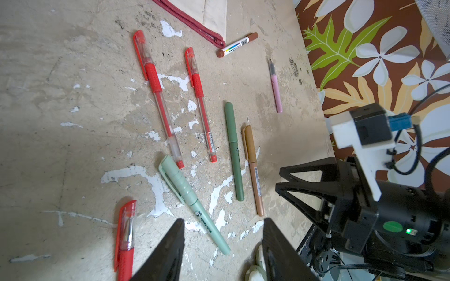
tcp to the brown-ended white marker at column 232, row 47 along the approach axis, how far
[A] 0.099 meters [B] 0.155 meters [C] 0.243 meters [D] 0.063 meters
Answer: C
Give the end-effector-frame move to the dark green pen at column 228, row 105, all three parts.
[A] 0.010 meters to the right; 0.023 meters up; 0.170 meters forward [B] 0.010 meters to the right; 0.023 meters down; 0.170 meters forward
Answer: A
Does the TCP fall short of the bare-tipped pink pen at column 275, row 88 after 0.47 meters along its heading?
[A] Yes [B] No
Answer: B
Looking at the gripper, is the bare-tipped pink pen at column 275, row 88 off to its left or its right?
[A] right [B] left
Answer: A
Compared with the jaws, is the brown-ended white marker at column 232, row 47 on the left or the right?
[A] right [B] left
Answer: A
